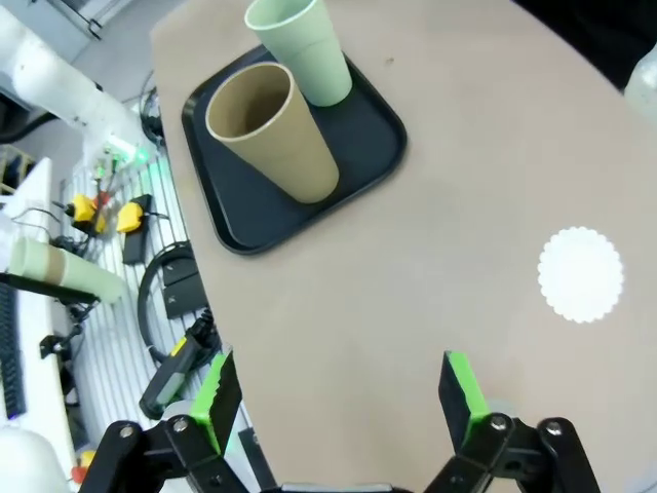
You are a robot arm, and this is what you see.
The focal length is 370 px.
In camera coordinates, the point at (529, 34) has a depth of 15.8 in.
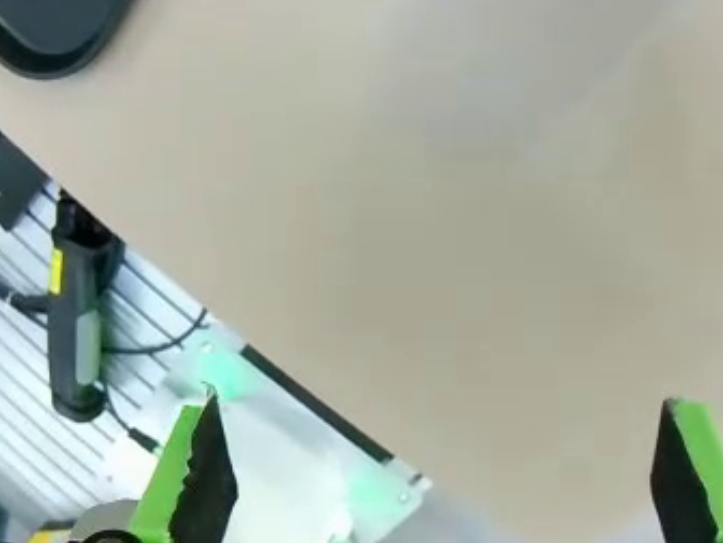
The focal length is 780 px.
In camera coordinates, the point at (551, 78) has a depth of 14.5 in.
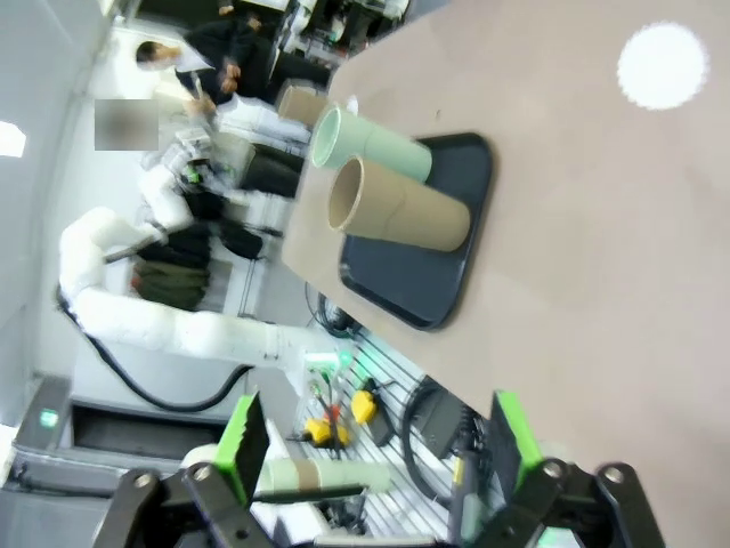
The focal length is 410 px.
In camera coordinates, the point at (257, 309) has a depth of 175.6 in.
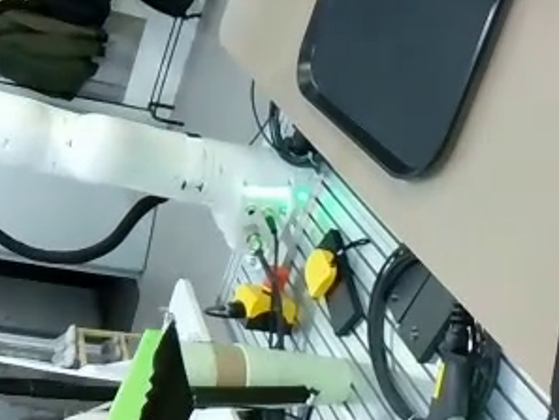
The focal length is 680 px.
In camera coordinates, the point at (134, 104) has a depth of 181.5 in.
